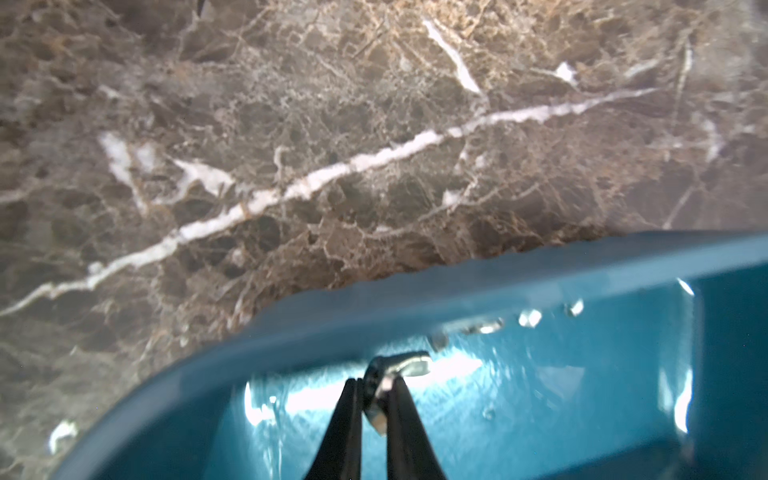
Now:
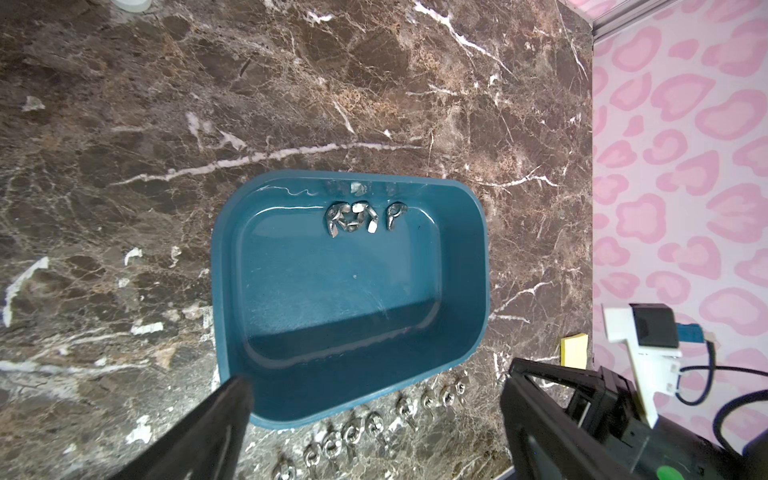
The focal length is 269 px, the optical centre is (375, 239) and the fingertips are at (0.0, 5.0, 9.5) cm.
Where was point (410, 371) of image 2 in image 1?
out of view
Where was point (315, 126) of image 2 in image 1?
[384, 98]
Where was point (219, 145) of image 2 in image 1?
[177, 193]
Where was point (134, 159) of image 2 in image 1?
[22, 258]
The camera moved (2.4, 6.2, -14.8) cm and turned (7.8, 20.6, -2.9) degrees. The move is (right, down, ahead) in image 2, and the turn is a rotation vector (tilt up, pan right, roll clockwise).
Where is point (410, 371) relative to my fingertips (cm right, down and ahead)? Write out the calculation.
Match in image 1: out of view, so can't triangulate
Depth by eye: about 23.4 cm
Right of the camera: about 3.1 cm
Down from the camera: about 10.8 cm
Offset = (right, down, depth) - fingertips = (3.1, 10.8, 23.4) - (0.0, 5.0, 9.5) = (3.1, 5.8, 13.9) cm
Between the fingers? no
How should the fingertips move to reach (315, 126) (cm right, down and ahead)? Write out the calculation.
Match in image 1: (384, 98)
Lens distortion: small
Without the rotation = (384, 98) rotated by (-7.8, -20.6, 2.9) degrees = (293, 135)
Parallax in x = 293 - 315 = -22 px
Pixels from centre = 293 - 375 = -82 px
Depth = (focal length * move right - pixels from centre * move ahead) / parallax = (269 * 2.4 - (-82) * (-14.8)) / (-22) = (645.6 - 1213.6) / (-22) = -568 / (-22) = 25.8 cm
Right of the camera: about -5.6 cm
Down from the camera: about -10.2 cm
Offset = (right, down, depth) - fingertips = (-5.6, -10.2, 25.8) - (0.0, 5.0, 9.5) = (-5.6, -15.2, 16.3) cm
Between the fingers? no
